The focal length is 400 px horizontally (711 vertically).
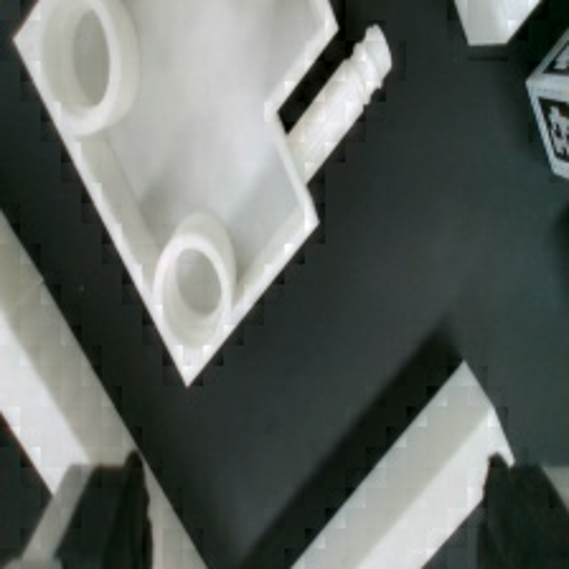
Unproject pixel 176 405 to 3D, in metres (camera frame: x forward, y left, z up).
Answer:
(0.207, 0.058, -0.036)

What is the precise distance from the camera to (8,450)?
209mm

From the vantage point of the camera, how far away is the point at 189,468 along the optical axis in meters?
0.21

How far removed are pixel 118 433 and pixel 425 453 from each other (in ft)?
0.50

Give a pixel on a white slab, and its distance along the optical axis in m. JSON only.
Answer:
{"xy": [179, 153], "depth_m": 0.185}

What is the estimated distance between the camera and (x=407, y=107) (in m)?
0.19

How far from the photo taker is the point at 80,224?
191mm

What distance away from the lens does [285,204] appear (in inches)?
7.48

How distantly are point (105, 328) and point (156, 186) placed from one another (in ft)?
0.16

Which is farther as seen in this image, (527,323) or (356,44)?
(527,323)

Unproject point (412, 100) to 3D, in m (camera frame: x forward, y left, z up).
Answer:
(0.186, -0.057, 0.047)

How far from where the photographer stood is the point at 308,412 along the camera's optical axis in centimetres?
21.0

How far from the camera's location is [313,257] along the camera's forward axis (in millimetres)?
196

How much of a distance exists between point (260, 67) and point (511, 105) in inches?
4.61

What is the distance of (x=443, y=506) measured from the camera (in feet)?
0.61

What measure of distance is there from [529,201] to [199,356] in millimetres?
162
